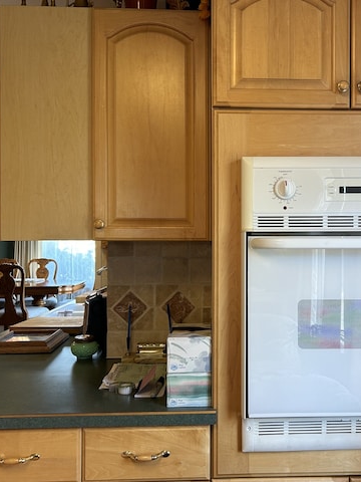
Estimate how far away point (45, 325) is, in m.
2.615
